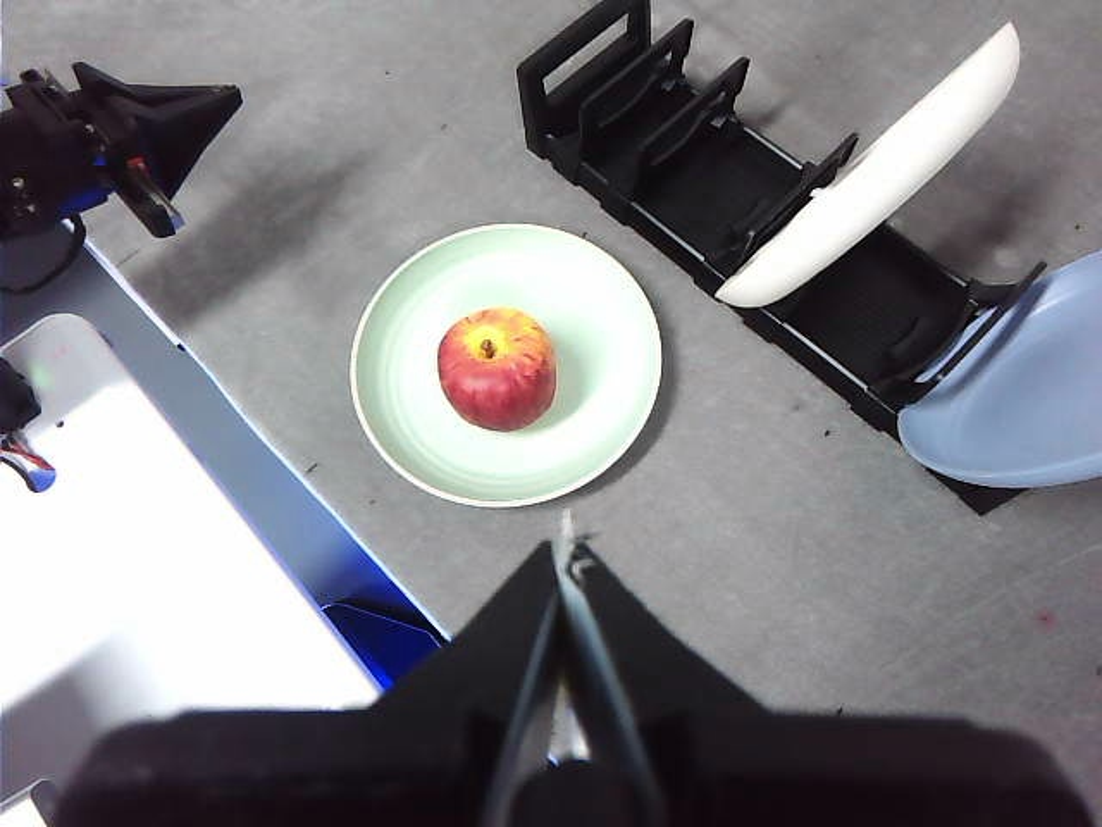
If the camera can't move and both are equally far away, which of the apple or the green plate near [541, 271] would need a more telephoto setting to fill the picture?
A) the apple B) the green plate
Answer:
A
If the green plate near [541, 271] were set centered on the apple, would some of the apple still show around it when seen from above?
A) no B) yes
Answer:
A
